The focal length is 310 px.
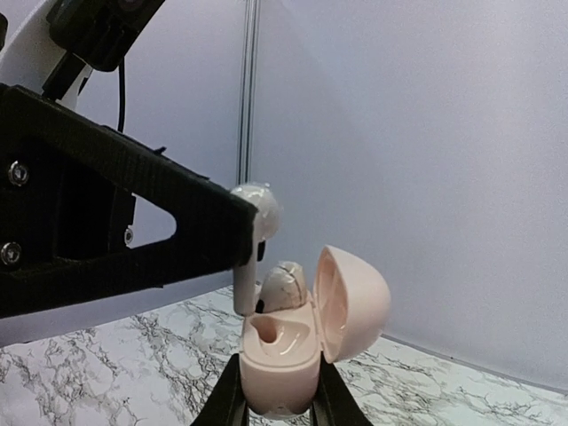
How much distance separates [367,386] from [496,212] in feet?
1.267

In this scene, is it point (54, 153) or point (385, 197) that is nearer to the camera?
point (54, 153)

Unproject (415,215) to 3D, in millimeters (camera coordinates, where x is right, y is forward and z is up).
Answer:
(282, 575, -9)

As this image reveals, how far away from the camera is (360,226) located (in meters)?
0.666

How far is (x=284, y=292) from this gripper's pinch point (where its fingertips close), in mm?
28

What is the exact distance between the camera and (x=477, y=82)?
45.6 cm

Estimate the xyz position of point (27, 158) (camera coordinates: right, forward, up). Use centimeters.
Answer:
(-6.7, 6.2, 1.4)

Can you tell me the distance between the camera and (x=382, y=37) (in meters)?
0.576

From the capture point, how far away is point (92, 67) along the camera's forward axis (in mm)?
94

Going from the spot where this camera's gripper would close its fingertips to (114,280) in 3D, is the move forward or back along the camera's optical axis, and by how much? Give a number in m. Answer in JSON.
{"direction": "back", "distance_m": 0.029}

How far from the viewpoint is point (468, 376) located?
1.440ft

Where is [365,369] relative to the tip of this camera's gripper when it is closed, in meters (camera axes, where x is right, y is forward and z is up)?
(0.163, 0.402, -0.241)

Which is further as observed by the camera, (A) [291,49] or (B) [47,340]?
(A) [291,49]

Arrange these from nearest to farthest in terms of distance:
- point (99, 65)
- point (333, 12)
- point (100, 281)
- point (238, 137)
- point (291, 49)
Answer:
point (100, 281), point (99, 65), point (333, 12), point (291, 49), point (238, 137)

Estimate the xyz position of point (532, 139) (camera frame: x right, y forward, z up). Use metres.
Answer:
(0.454, 0.398, 0.126)

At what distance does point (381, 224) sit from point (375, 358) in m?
0.282

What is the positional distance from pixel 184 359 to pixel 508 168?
2.264 ft

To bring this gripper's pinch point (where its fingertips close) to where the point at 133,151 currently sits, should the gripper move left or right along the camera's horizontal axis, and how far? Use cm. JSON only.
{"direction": "left", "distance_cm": 3.4}

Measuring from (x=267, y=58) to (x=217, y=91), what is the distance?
0.178m

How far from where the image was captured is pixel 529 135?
1.316ft

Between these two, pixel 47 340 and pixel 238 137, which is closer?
pixel 47 340

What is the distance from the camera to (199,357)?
51.7 centimetres

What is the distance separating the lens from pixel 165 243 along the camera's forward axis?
2.60 inches

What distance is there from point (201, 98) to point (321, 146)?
34.9 cm

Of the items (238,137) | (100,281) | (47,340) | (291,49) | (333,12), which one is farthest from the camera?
(238,137)

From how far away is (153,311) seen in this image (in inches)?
25.99

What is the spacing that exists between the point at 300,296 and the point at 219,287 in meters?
0.843
